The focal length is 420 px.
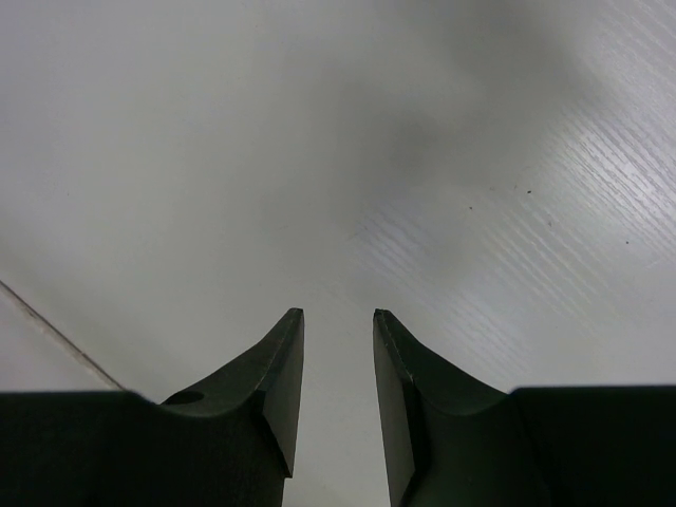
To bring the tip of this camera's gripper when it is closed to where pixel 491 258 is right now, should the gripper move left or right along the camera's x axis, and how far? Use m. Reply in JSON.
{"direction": "right", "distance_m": 0.075}

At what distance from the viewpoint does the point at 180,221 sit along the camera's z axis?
26.2 cm

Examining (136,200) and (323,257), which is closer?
(323,257)

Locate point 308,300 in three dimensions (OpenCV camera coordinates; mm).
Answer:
(-22, 25, 252)

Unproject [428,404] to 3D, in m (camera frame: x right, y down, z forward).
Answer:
(0.014, 0.024, 0.068)

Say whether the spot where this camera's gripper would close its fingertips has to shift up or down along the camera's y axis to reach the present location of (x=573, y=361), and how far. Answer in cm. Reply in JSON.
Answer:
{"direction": "down", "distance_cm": 3.1}

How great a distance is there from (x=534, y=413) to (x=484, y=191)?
16.9cm

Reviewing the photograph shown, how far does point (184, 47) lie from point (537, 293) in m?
0.219

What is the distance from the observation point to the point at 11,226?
0.322m

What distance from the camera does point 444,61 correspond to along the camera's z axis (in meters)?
0.177

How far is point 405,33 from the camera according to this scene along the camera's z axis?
17.7 centimetres

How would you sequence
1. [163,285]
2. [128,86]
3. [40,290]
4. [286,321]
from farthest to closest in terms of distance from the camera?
[40,290] → [163,285] → [128,86] → [286,321]

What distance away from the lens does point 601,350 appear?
0.204m

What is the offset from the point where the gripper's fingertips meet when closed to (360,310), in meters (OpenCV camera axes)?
(0.012, 0.008, 0.093)

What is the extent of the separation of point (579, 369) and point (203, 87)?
24.5 cm

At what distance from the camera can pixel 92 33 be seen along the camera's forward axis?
0.229 meters

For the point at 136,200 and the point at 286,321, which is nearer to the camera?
the point at 286,321

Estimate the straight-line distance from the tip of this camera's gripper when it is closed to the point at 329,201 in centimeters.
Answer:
9.0

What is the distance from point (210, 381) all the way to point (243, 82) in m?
0.172

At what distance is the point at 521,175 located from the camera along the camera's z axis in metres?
0.185

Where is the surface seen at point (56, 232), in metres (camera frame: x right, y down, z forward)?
(-0.216, -0.019, 0.307)

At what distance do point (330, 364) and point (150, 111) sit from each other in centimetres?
18.6

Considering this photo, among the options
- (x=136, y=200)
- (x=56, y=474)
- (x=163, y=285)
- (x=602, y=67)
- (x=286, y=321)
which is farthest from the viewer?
(x=163, y=285)

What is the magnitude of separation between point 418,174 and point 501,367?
0.115 m

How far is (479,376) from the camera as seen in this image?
9.19 inches

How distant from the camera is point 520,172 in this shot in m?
0.184
